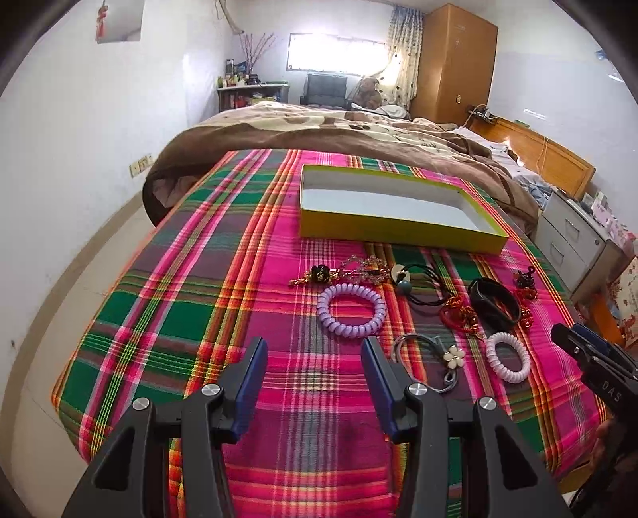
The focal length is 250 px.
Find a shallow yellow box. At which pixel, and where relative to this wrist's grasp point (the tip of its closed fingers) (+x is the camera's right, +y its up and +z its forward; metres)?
(399,233), offset (0.089, 0.083, 0.118)

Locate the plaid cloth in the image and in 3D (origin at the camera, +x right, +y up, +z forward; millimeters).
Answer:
[191,303], at (-100, -20, 179)

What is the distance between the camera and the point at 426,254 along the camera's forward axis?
0.253 meters

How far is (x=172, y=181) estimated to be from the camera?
2.595 feet

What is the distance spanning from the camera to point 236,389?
77 millimetres

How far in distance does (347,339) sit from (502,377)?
136mm

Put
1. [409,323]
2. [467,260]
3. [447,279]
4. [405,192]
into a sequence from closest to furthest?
1. [409,323]
2. [447,279]
3. [467,260]
4. [405,192]

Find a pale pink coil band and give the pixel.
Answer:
(509, 357)

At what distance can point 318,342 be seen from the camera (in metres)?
0.168

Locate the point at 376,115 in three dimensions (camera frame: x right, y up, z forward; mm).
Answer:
(390, 1055, 1299)

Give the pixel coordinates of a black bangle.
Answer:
(495, 305)

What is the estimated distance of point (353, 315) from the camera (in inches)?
7.41

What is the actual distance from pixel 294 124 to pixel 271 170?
70.5cm

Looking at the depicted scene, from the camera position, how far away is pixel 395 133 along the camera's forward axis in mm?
1049

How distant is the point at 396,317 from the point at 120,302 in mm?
238

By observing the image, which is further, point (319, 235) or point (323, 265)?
point (319, 235)

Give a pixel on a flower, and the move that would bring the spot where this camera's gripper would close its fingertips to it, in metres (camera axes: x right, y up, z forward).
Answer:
(435, 359), offset (0.089, -0.025, 0.031)

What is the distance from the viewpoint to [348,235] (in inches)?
9.87

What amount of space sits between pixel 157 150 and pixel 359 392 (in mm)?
1982

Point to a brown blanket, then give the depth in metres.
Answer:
(319, 128), 0.829 metres

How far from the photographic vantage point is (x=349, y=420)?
12.8 cm

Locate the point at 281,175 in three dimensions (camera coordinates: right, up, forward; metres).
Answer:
(-0.057, 0.169, 0.376)

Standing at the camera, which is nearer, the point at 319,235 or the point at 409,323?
the point at 409,323
